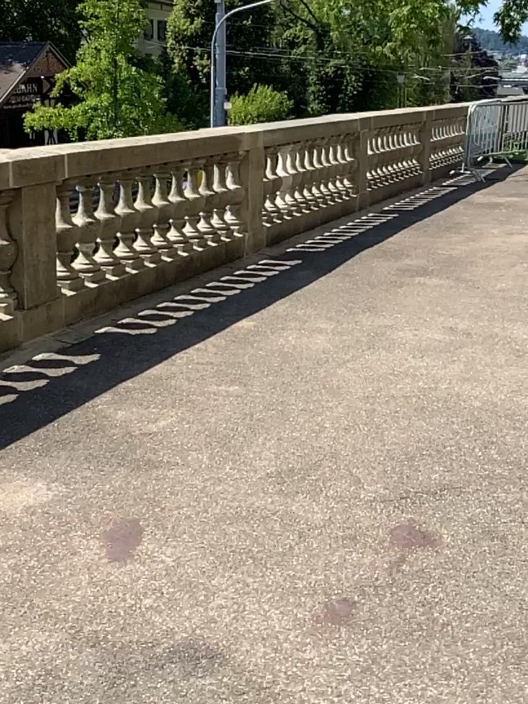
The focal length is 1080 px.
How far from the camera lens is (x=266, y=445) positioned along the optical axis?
15.0 feet

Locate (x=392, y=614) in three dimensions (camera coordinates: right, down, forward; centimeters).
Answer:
(37, 74, 312)

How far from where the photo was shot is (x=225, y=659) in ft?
9.56

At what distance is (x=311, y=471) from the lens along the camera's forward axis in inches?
168

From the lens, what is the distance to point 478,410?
16.1 feet

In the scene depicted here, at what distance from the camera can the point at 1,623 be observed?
3.15 metres

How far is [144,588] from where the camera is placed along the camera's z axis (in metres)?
3.31

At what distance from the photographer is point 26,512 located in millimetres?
3933

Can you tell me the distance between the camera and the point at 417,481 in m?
4.12

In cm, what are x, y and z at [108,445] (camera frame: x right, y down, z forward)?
(-65, 39, 463)

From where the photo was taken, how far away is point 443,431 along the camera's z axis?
4.69 meters
